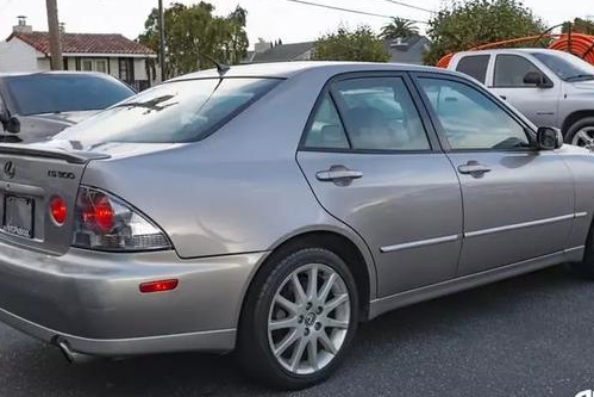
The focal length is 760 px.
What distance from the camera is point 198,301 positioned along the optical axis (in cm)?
308

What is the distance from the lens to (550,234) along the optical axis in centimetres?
464

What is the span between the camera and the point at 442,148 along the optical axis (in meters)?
4.10

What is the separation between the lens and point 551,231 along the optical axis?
4640 mm

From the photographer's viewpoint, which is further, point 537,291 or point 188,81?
point 537,291

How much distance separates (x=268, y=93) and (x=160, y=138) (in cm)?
55

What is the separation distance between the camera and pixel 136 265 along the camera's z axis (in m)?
2.96

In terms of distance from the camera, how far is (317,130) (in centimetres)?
362

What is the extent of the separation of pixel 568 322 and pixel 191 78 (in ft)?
8.42

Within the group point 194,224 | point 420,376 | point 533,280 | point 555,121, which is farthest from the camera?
point 555,121

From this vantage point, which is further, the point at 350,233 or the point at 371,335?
the point at 371,335

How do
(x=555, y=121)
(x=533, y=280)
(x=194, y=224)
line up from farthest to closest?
(x=555, y=121)
(x=533, y=280)
(x=194, y=224)

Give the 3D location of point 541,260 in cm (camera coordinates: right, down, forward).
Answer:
(150, 38, 466)

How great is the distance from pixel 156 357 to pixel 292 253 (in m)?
1.09

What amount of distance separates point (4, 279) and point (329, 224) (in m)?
1.45

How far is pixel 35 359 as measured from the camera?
155 inches

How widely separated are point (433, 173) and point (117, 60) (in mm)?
47603

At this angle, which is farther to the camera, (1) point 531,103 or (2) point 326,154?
(1) point 531,103

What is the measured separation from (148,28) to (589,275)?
47590 mm

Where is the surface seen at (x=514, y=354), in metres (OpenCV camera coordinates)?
(1.10, 0.79, 3.85)

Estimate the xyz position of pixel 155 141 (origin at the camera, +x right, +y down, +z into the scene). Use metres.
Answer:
(-0.65, -0.26, 3.45)

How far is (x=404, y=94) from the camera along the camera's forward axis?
4.09 m

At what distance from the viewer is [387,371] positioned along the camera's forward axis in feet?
12.1
